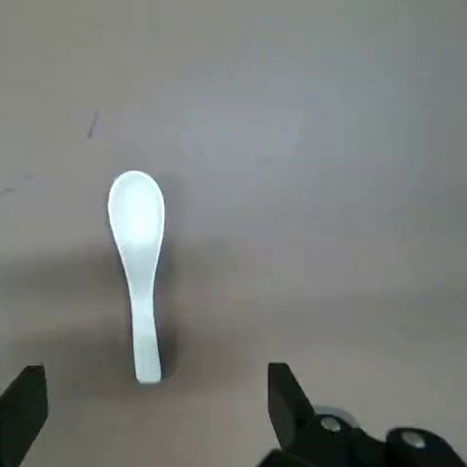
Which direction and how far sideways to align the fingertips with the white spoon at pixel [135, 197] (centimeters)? 2.2 centimeters left, more or less.
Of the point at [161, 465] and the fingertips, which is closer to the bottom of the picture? The point at [161, 465] is nearer the bottom of the picture than the fingertips.
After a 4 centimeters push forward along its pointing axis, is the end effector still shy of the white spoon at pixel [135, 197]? Yep
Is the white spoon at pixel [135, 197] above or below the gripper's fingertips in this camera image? The white spoon at pixel [135, 197] appears above the gripper's fingertips in the camera image.
